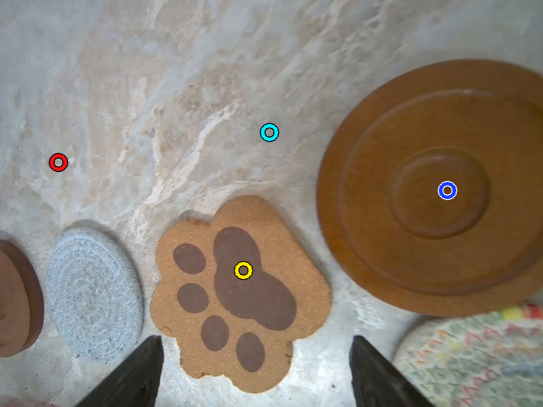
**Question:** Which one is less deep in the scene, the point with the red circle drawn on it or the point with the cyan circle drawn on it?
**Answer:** the point with the cyan circle drawn on it

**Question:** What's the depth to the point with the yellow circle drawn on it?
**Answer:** 5.6 in

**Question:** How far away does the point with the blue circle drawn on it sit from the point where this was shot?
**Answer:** 4.7 in

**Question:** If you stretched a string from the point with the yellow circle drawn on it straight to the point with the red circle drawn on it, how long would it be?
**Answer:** 7.2 in

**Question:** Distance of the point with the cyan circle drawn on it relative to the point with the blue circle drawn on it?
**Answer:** 3.8 in

